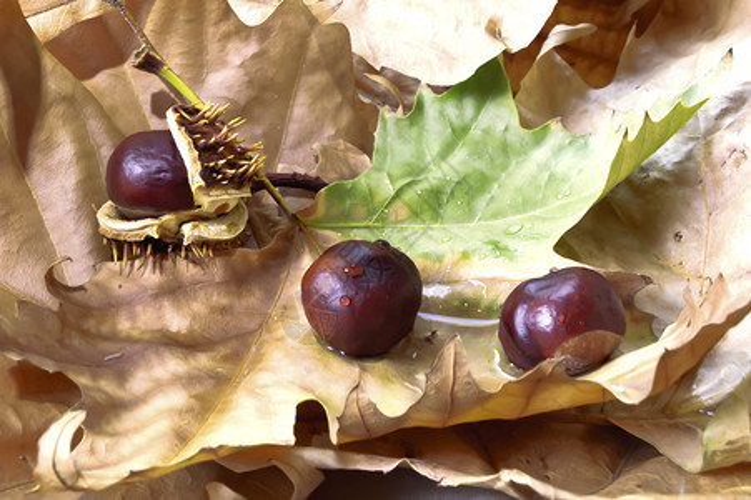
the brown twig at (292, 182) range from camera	35.4 centimeters
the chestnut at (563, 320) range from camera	31.0 centimeters
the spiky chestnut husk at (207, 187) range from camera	32.9 centimeters
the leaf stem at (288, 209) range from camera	35.1 centimeters
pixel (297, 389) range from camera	31.4 centimeters
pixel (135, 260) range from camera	33.3 centimeters
